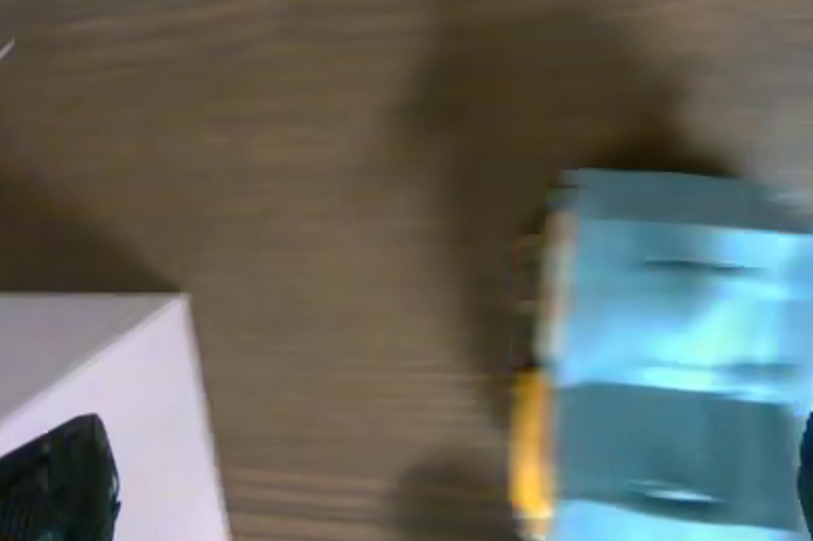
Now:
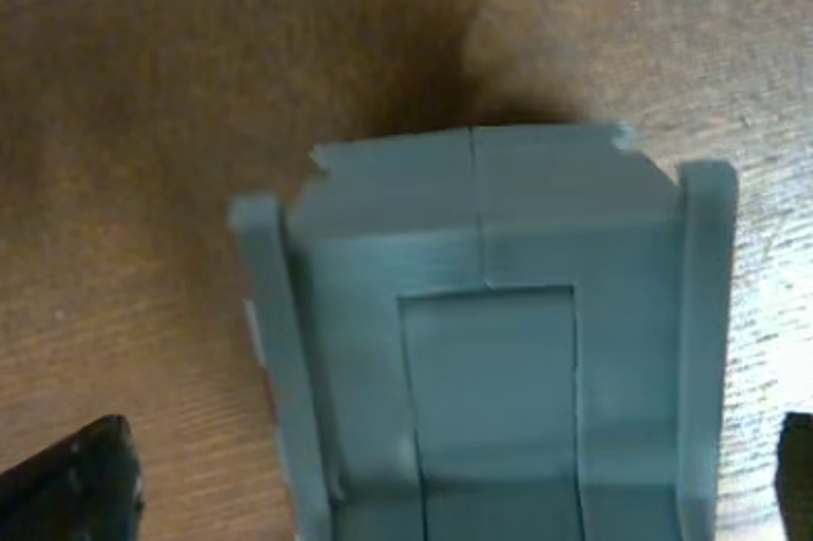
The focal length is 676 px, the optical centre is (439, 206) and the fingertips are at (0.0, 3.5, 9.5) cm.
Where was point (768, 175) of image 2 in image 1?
out of view
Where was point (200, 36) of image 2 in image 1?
[511, 76]
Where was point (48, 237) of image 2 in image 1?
[364, 189]
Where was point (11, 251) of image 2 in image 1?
[336, 190]
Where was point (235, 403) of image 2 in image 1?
[447, 337]
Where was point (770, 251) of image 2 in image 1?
out of view
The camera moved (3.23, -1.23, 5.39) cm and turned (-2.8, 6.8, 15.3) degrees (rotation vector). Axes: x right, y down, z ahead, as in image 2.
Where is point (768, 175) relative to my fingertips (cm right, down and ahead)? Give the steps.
Same point in image 1: out of view, so can't triangulate
Depth by eye ≈ 12.8 cm
Right of the camera = (x − centre x) × depth / focal length = (768 − 439) × 12.8 / 676 = 6.2 cm
Down from the camera = (y − centre y) × depth / focal length = (175 − 206) × 12.8 / 676 = -0.6 cm
Offset = (right, down, depth) − fingertips = (6.2, -0.6, 12.8) − (0.0, 3.5, 9.5) = (6.2, -4.1, 3.3) cm
Between the fingers? no
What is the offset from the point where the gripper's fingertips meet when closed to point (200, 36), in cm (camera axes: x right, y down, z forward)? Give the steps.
Same point in image 1: (511, 76)
Lens distortion: small
With the camera's turn undone = (511, 76) rotated by (2.8, -6.8, -15.3) degrees = (390, 38)
Disparity in x = 390 − 200 = 190 px
Pixels from centre = 390 − 439 = -49 px
Depth = (focal length × move right − pixels from centre × move ahead) / disparity = (676 × 3.23 − (-49) × 5.39) / 190 = (2183.48 − (-264.11)) / 190 = 2447.59 / 190 = 12.9 cm
Right of the camera = (x − centre x) × depth / focal length = (200 − 439) × 12.9 / 676 = -4.6 cm
Down from the camera = (y − centre y) × depth / focal length = (36 − 206) × 12.9 / 676 = -3.2 cm
Offset = (right, down, depth) − fingertips = (-4.6, -3.2, 12.9) − (0.0, 3.5, 9.5) = (-4.6, -6.7, 3.4) cm
Between the fingers? no
